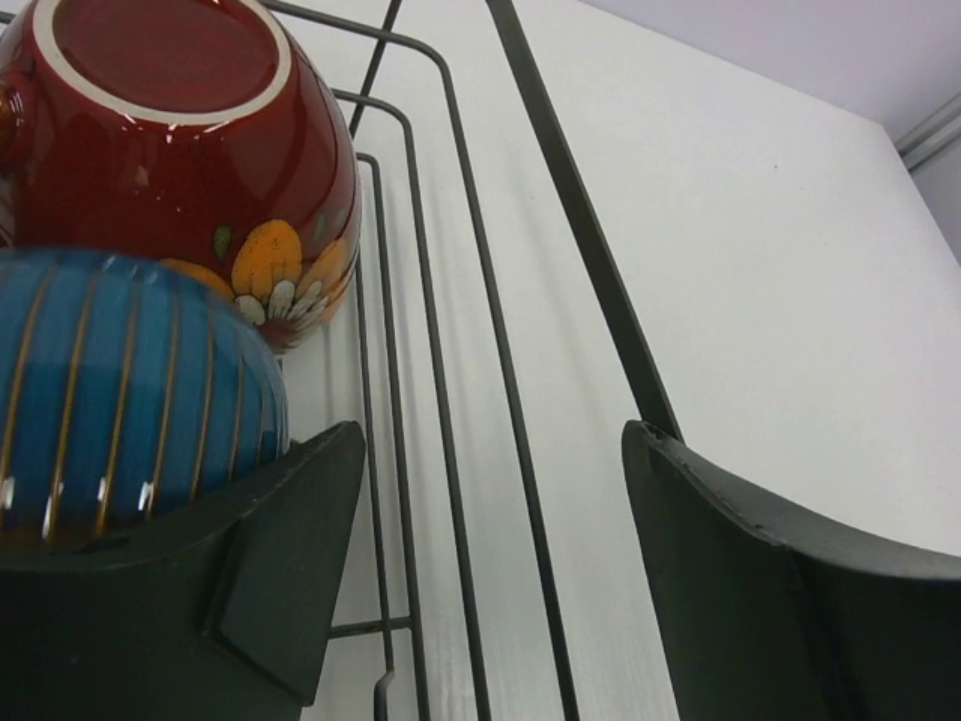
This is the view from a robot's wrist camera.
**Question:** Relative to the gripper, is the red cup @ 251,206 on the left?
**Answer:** yes

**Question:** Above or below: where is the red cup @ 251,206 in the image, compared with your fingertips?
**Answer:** above

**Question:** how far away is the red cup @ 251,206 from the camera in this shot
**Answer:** 124 mm

